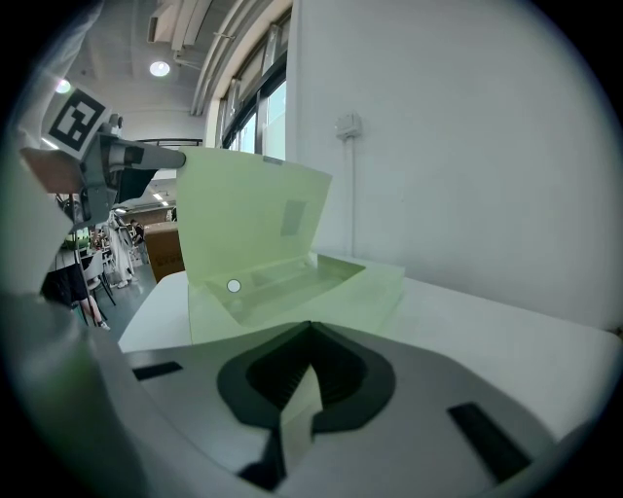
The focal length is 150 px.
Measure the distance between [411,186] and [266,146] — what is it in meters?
1.647

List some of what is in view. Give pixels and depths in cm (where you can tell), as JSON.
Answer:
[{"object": "upright cover", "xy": [253, 219], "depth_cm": 26.5}, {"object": "nearby folder", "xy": [282, 263]}]

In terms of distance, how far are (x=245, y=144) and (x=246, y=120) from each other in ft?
1.253

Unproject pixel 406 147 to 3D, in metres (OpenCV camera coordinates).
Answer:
(0.271, -0.295, 0.335)

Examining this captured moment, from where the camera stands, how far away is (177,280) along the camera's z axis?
34.6 cm

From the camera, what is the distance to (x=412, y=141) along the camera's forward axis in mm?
319

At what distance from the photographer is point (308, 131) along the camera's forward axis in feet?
1.881

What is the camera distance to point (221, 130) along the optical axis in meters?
2.709

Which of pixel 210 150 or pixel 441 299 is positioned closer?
pixel 210 150

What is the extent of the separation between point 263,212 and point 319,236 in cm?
38.9

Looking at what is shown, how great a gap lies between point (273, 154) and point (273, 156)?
24mm

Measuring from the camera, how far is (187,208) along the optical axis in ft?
0.594

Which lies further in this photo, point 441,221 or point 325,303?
point 441,221

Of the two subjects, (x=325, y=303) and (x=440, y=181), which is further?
(x=440, y=181)

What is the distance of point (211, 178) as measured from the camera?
0.616 ft

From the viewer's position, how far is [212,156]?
0.574ft

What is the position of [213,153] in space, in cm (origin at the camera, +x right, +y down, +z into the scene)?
(-15.1, -14.5, 17.4)

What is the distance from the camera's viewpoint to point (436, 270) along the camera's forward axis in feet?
1.115
